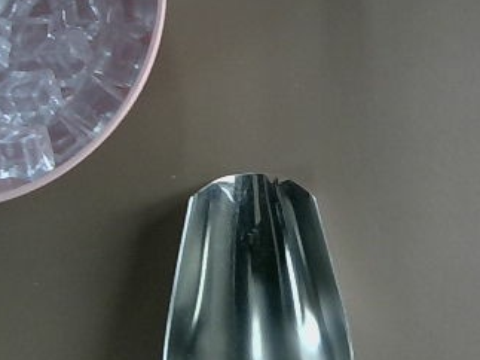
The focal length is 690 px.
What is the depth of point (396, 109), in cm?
40.6
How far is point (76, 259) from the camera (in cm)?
39.9
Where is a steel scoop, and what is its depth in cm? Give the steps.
Pixel: (259, 353)
Edges: (168, 322), (345, 322)
Size in the image = 345 - 168 = 177 px
True size ~ 9.5 cm
Distance = focal length * true size / size in the image = 690 * 9.5 / 177 = 37.0 cm
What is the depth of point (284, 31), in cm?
40.9
